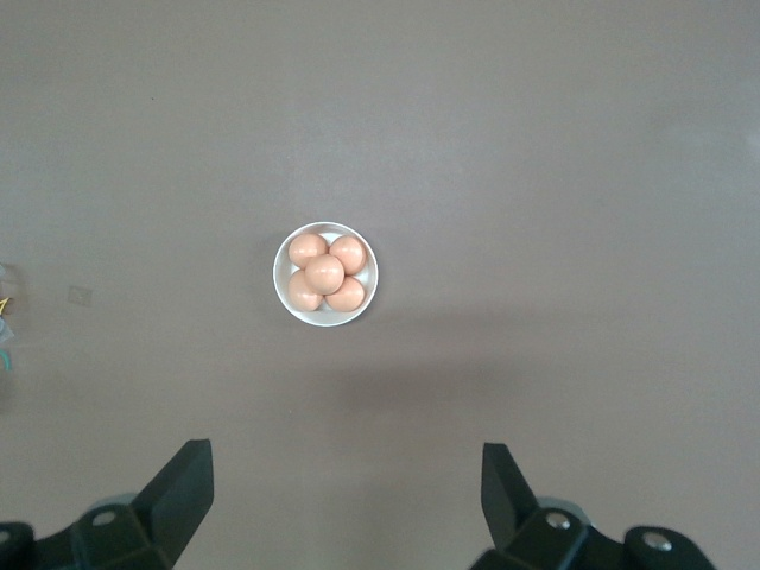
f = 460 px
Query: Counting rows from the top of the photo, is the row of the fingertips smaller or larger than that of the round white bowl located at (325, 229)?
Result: larger
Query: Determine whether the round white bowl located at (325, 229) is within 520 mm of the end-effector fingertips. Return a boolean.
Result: true
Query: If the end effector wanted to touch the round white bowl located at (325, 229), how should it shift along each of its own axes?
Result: left by 53 mm, up by 82 mm, forward by 393 mm
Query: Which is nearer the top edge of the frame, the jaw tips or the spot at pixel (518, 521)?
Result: the jaw tips
